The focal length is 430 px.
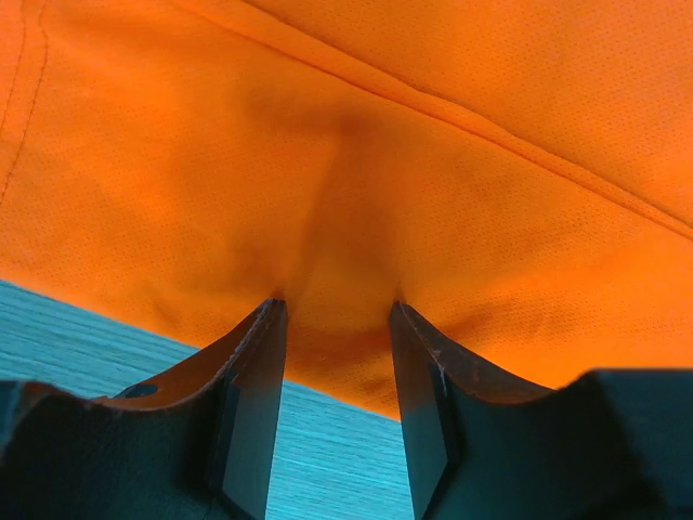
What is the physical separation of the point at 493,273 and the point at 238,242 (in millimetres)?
87

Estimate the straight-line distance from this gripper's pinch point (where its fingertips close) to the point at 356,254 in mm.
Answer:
22

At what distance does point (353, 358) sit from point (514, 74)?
0.107m

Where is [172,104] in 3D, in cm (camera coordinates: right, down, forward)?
(-5.4, -4.9, 13.2)

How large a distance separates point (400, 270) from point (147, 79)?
0.100 m

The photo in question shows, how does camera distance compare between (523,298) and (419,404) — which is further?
(523,298)

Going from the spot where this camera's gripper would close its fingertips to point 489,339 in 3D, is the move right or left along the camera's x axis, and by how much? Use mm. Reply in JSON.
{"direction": "right", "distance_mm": 54}

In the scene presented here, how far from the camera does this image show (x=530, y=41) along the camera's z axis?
12.2 cm

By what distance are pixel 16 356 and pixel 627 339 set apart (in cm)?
23.1

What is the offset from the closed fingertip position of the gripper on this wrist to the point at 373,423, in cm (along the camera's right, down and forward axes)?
(1.4, 4.6, 2.0)

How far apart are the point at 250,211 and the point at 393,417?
0.312ft

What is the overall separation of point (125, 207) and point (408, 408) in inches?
4.36

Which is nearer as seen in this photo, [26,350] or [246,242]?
[246,242]

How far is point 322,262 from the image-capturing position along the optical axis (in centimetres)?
14.6

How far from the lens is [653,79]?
0.413 feet

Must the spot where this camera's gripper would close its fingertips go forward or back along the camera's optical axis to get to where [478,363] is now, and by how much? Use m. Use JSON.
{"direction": "back", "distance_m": 0.059}

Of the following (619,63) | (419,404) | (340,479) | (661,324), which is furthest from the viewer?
(340,479)

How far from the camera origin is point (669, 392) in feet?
0.111

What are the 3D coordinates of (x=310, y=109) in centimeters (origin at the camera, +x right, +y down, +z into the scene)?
(-1.1, -4.7, 13.0)

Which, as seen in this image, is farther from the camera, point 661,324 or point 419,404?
point 661,324

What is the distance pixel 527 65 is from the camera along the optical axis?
0.125 m

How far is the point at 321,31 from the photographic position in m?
0.124

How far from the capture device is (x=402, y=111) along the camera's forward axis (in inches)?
5.15

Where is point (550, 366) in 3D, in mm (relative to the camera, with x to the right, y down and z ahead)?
(74, 38, 154)

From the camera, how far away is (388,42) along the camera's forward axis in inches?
4.87

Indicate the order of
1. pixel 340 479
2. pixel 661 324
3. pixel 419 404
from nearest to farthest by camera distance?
pixel 419 404
pixel 661 324
pixel 340 479

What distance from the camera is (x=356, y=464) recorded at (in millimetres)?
177
